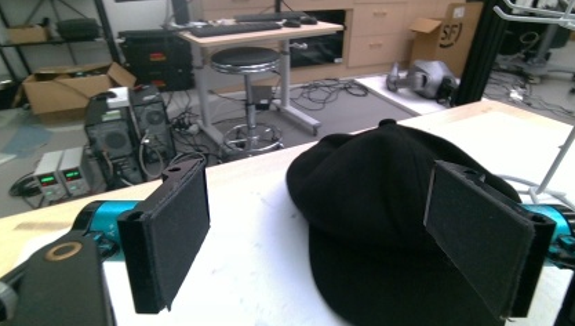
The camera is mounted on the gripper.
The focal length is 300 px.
1. Locate the cap with one point. Answer in JSON.
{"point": [389, 205]}
2. How far off is the point at <492, 119> from whoever took this picture (centimeters)? Answer in JSON.
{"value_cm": 57.5}
